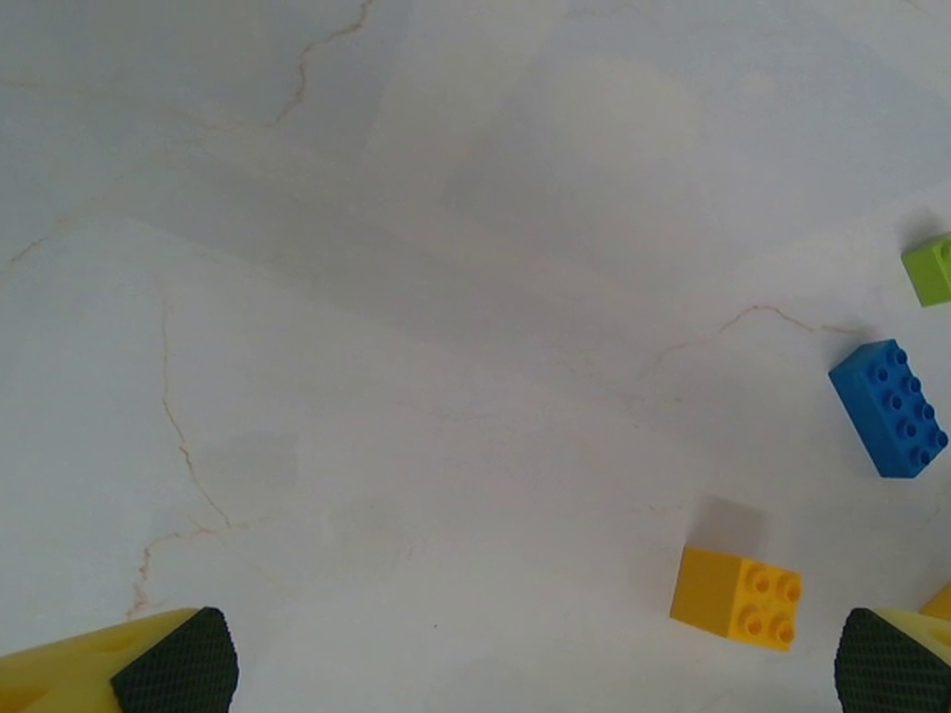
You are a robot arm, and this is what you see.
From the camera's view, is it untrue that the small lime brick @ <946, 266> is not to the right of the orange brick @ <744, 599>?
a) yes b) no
a
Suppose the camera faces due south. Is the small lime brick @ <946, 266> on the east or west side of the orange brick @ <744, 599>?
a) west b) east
a
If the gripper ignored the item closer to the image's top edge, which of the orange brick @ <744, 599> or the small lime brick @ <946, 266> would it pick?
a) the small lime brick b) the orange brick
b
